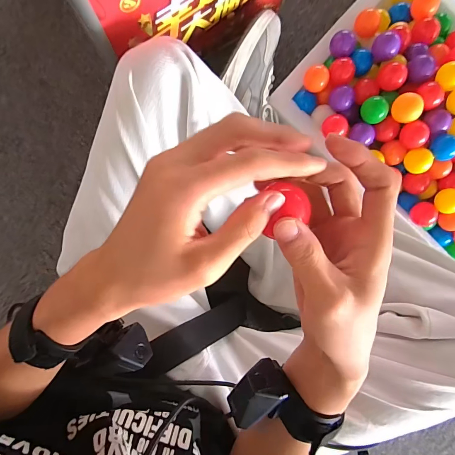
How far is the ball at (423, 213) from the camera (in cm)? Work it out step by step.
Endpoints: (409, 215), (438, 215)
Physical size ≈ 4.6 cm
Apparent size = 438 - 409 = 29 px
Focal length ≈ 320 px
Distance from the camera = focal length × physical size / apparent size = 320 × 4.6 / 29 = 50.8 cm
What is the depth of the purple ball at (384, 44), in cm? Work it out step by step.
Endpoints: (386, 31), (386, 61)
Physical size ≈ 4.4 cm
Apparent size = 61 - 31 = 30 px
Distance from the camera = focal length × physical size / apparent size = 320 × 4.4 / 30 = 46.9 cm
